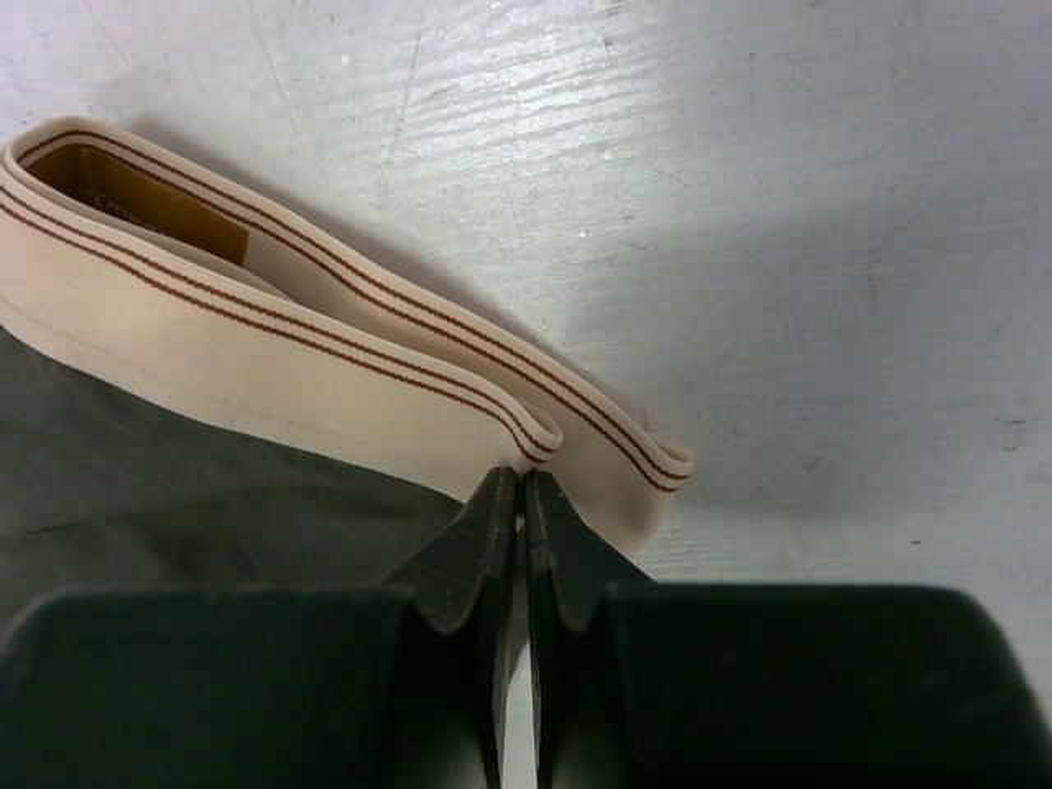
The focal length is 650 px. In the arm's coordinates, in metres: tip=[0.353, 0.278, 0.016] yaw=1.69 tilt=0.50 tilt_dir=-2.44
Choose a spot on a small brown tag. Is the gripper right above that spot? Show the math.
Small brown tag: at (86, 173)
Going straight down, the gripper lands at: (520, 454)
Gap right in the picture ≈ -0.093 m
Gap up in the picture ≈ 0.063 m
Picture right, in the arm's axes = (cos(yaw), sin(yaw)) = (cos(1.69), sin(1.69)) = (-0.119, 0.993)
Picture up, in the arm's axes = (-sin(yaw), cos(yaw)) = (-0.993, -0.119)
Move = gap right × picture right + gap up × picture up = -0.093 × (-0.119, 0.993) + 0.063 × (-0.993, -0.119) = (-0.051, -0.100) m
Goal = tip + move = (0.353, 0.278) + (-0.051, -0.100) = (0.302, 0.178) m
Distance to move = √((-0.051)² + (-0.100)²) = 0.112 m
Lined up (within 0.02 m)? 0.112 ≥ 0.02, so no
